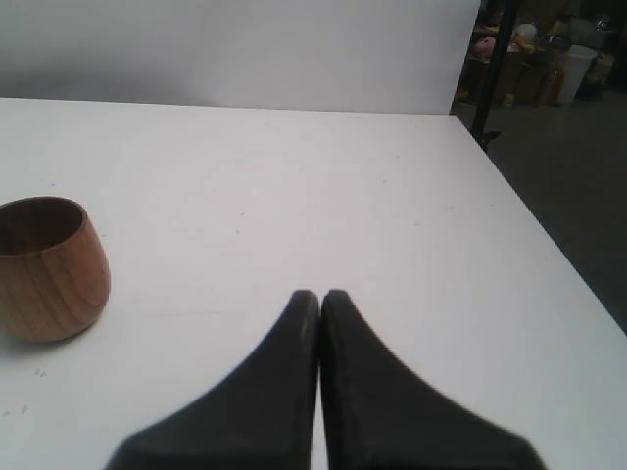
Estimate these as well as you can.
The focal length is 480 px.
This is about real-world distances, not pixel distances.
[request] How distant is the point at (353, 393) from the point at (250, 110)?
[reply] ~638 mm
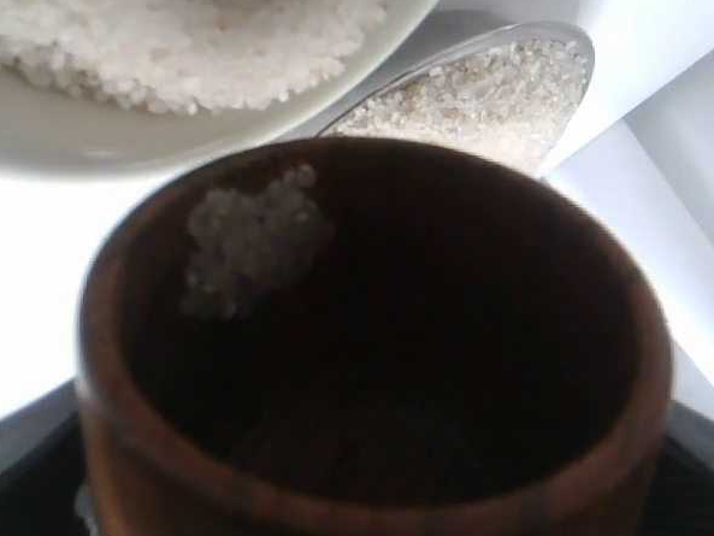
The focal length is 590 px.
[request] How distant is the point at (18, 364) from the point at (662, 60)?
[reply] ~481 mm
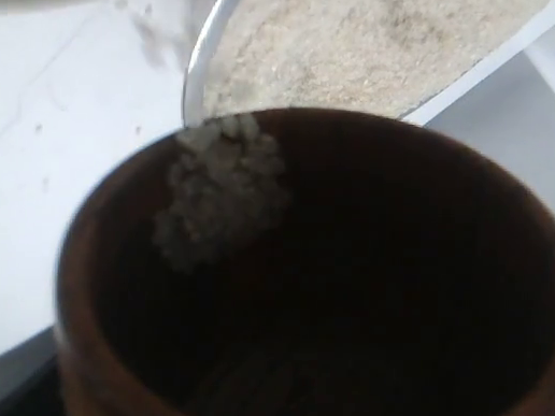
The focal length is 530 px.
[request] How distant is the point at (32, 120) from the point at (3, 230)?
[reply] ~92 mm
